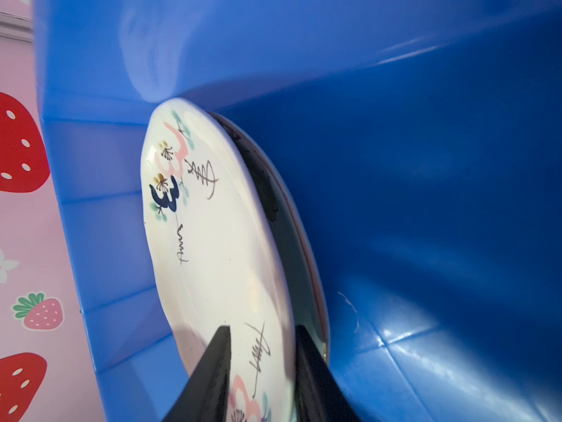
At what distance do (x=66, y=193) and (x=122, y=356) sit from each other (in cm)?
15.9

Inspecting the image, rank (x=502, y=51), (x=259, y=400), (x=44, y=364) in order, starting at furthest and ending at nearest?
(x=44, y=364)
(x=259, y=400)
(x=502, y=51)

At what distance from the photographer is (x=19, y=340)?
1.486 ft

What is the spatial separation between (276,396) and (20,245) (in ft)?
2.070

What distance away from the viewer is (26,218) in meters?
0.440

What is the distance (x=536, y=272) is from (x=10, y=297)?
2.400 feet

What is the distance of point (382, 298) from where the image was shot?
10.4 centimetres

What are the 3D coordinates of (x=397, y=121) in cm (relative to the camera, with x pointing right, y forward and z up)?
(4.0, 8.6, 3.0)

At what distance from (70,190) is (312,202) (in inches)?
7.89

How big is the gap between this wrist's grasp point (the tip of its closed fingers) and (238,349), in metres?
0.045

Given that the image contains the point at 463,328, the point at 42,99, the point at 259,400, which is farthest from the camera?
the point at 42,99

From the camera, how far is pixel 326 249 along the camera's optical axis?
0.392 ft

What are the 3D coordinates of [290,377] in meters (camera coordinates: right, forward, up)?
(0.003, 0.083, -0.053)

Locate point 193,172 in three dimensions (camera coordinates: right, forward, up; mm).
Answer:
(-54, 139, 22)

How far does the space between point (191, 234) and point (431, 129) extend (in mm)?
149

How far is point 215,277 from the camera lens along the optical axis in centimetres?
14.9

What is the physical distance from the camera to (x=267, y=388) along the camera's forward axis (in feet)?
0.336

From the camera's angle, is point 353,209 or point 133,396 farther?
point 133,396

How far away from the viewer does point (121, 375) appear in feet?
0.708

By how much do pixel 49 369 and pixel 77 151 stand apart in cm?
60.7

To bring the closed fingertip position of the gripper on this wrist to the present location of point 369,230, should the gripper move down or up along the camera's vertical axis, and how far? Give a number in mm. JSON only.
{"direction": "up", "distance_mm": 41}

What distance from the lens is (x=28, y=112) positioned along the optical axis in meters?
0.426

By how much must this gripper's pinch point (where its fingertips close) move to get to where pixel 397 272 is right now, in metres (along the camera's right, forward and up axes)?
(0.055, 0.003, 0.026)

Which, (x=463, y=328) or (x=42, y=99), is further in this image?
(x=42, y=99)

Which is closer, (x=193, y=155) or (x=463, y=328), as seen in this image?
(x=463, y=328)

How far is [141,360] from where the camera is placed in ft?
0.757

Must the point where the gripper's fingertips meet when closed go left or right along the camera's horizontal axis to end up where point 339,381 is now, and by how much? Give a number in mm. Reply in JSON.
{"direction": "right", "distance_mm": 39}
